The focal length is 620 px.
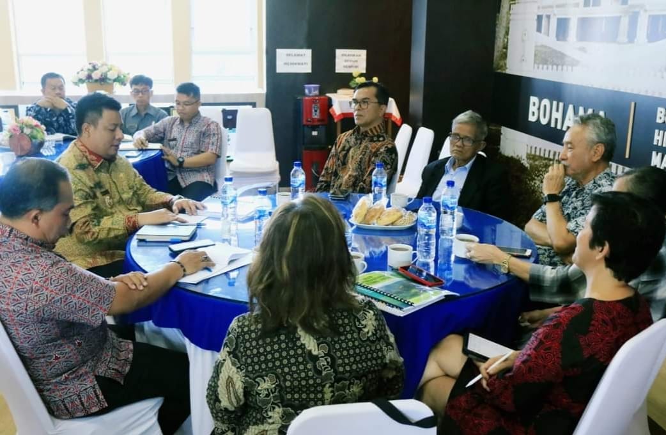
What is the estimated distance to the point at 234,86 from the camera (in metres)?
8.01

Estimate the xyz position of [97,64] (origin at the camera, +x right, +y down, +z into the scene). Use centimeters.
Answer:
(-227, -147, 602)

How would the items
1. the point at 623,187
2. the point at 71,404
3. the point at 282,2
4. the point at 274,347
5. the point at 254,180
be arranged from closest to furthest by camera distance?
the point at 274,347, the point at 71,404, the point at 623,187, the point at 254,180, the point at 282,2

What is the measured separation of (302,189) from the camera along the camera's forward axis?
344cm

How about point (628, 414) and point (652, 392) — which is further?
point (652, 392)

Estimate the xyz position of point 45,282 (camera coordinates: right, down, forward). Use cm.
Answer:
(-83, 19, 180)

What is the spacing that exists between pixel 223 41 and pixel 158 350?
20.8 feet

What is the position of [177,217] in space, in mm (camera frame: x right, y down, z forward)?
(-737, -2, 2955)

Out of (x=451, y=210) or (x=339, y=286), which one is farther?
(x=451, y=210)

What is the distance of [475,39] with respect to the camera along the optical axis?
5.49m

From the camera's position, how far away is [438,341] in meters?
2.17

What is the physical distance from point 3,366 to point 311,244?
3.07 ft

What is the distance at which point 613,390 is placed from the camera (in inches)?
59.1

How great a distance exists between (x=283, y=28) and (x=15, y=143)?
3.69m

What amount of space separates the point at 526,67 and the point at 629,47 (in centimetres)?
137

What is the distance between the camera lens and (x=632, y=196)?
5.75 feet

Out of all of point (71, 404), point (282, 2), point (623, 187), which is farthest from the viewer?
point (282, 2)

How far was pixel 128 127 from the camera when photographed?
5789 mm

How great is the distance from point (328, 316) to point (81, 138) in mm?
2011

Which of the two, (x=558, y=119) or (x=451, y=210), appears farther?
(x=558, y=119)

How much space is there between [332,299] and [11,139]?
370cm

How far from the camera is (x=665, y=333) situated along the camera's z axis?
5.13 feet

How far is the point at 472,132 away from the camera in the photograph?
347 centimetres
